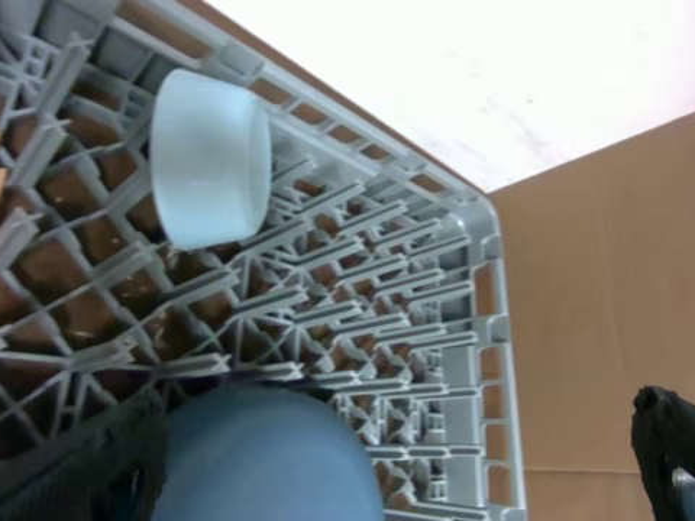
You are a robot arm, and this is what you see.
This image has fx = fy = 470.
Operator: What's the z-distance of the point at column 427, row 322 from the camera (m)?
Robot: 0.52 metres.
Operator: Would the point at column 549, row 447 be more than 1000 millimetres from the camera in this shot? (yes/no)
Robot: no
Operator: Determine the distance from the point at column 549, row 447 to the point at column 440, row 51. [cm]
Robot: Best guess: 48 centimetres.
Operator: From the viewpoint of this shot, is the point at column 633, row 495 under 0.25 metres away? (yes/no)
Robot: no
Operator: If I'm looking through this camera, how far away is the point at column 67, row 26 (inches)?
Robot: Roughly 12 inches from the viewpoint.
